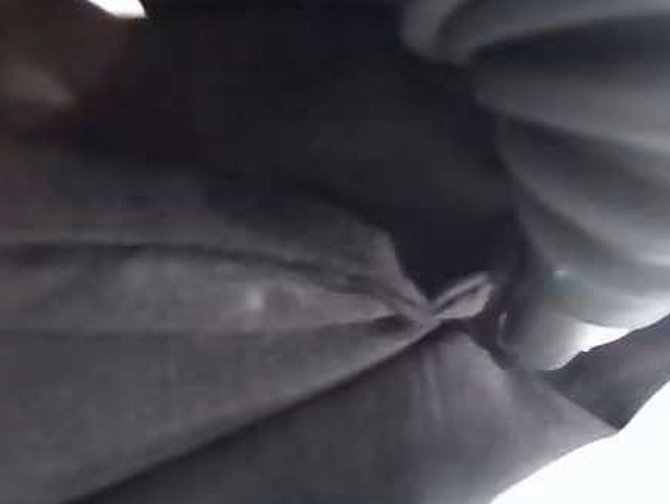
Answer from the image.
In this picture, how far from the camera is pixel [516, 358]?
Roughly 0.095 metres from the viewpoint.
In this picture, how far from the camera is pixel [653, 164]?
Roughly 0.048 metres from the viewpoint.
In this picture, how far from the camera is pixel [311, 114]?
Roughly 0.084 metres from the viewpoint.
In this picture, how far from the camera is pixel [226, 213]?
Roughly 0.084 metres from the viewpoint.
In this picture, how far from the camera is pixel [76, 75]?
Roughly 0.094 metres from the viewpoint.
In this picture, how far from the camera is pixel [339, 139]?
Roughly 0.084 metres from the viewpoint.
